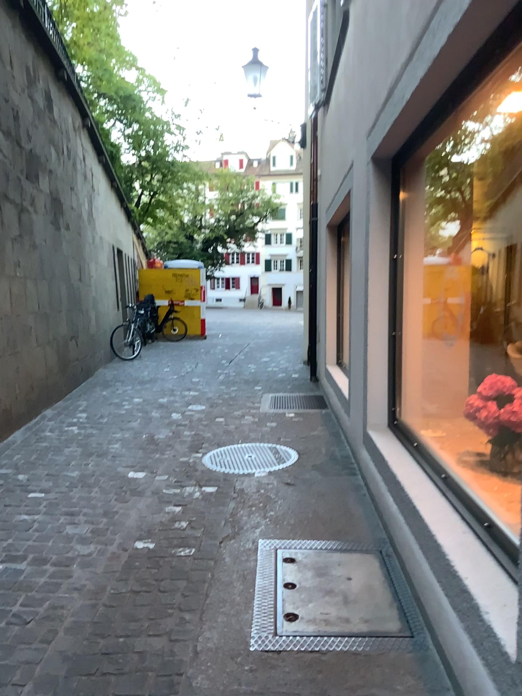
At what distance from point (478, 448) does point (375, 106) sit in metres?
2.32

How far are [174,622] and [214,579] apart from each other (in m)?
0.34

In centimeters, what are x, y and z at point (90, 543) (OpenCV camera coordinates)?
(-85, 102, 289)

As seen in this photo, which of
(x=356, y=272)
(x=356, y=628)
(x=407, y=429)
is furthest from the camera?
(x=356, y=272)

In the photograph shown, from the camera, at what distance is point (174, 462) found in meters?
4.24

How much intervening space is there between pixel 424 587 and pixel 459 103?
6.21ft

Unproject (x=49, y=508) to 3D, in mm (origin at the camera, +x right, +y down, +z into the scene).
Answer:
(-1213, 966, 3318)

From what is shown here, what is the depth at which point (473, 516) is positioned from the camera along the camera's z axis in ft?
6.84

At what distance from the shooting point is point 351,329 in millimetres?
4340

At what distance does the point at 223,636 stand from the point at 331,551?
808 mm

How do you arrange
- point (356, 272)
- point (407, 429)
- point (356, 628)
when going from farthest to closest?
point (356, 272)
point (407, 429)
point (356, 628)

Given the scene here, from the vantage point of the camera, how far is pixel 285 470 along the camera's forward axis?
4.04m

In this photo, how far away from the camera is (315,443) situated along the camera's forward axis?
15.5 feet

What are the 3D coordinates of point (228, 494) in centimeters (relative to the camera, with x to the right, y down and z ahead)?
(-19, 95, 356)

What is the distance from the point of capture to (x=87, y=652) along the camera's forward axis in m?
2.04

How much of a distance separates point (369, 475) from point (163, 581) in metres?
1.50

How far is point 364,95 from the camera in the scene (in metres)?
3.69

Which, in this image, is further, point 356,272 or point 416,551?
point 356,272

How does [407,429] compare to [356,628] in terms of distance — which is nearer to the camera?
[356,628]

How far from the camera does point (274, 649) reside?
2.00m

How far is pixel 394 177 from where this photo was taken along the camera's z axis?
3.52 meters

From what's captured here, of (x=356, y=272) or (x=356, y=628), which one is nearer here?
(x=356, y=628)

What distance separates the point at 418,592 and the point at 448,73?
1970 millimetres
